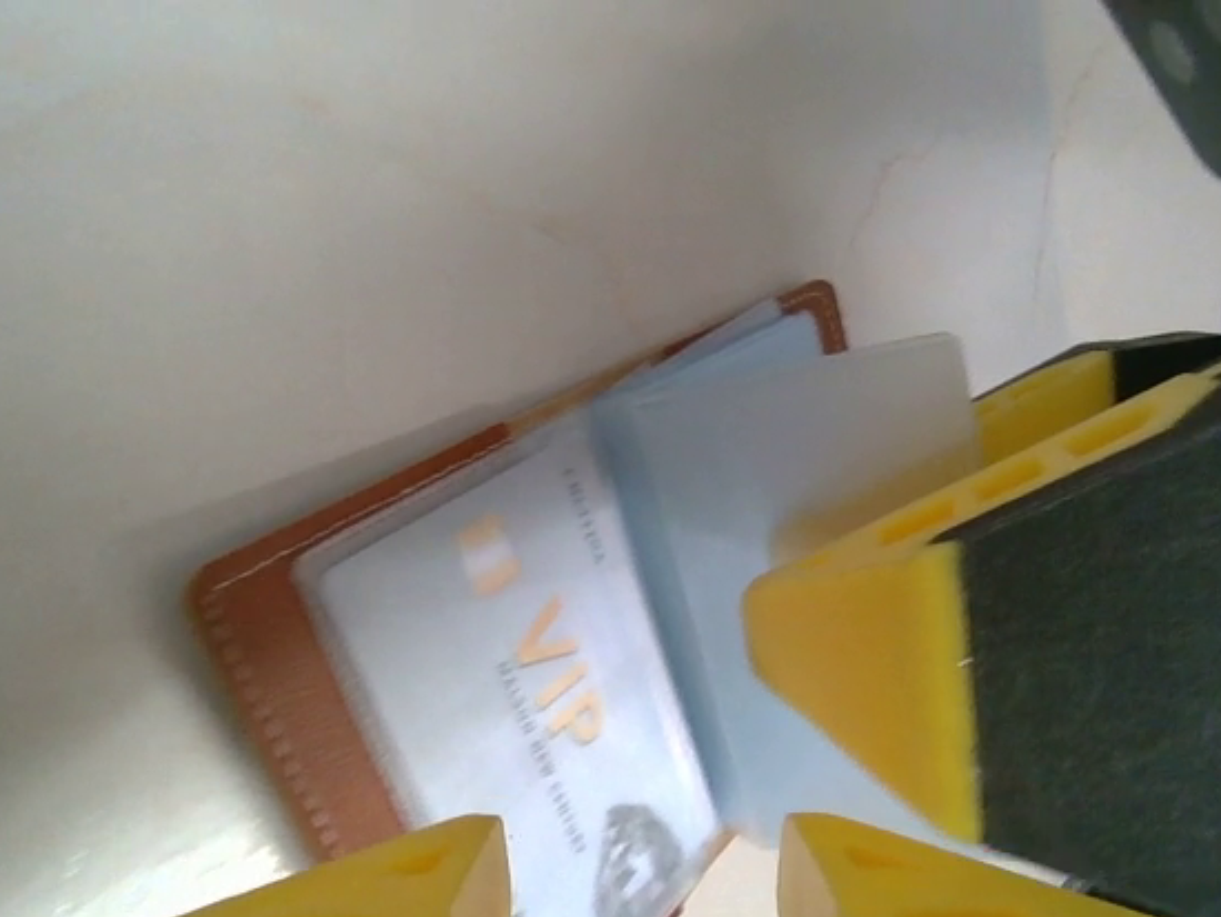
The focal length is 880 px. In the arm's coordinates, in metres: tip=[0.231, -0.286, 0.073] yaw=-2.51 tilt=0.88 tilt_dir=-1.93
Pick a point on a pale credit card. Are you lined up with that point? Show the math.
Pale credit card: at (487, 627)
Going straight down, the gripper lands at: (388, 764)
Offset right in the image ≈ 0.018 m
Offset up in the image ≈ 0.019 m
Image right, in the arm's axes = (cos(yaw), sin(yaw)) = (cos(-2.51), sin(-2.51)) = (-0.807, -0.590)
Image up, in the arm's axes = (-sin(yaw), cos(yaw)) = (0.590, -0.807)
Move = offset right · image right + offset up · image up = 0.018 · (-0.807, -0.590) + 0.019 · (0.590, -0.807) = (-0.003, -0.026) m
New position = tip + move = (0.231, -0.286) + (-0.003, -0.026) = (0.228, -0.312) m
Length of the move = √((-0.003)² + (-0.026)²) = 0.026 m
Lined up (within 0.02 m)? 0.026 ≥ 0.02, so no
